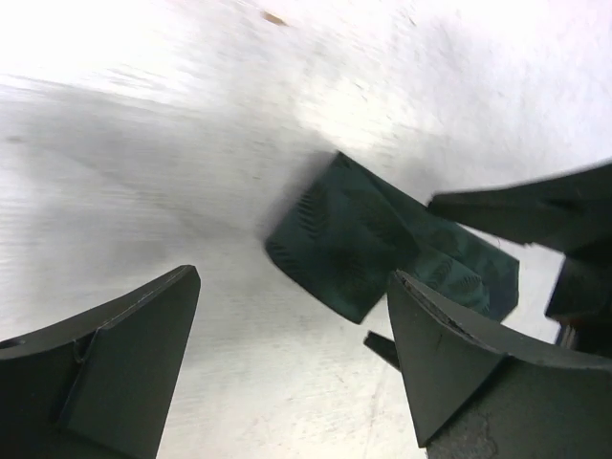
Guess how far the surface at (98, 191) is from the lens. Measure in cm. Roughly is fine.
16cm
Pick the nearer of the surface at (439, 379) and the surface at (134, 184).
the surface at (439, 379)
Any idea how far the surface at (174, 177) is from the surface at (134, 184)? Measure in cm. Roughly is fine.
2cm
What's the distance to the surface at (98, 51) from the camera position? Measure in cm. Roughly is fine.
15cm
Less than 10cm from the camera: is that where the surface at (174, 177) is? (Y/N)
N
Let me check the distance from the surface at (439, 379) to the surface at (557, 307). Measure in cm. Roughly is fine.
14cm
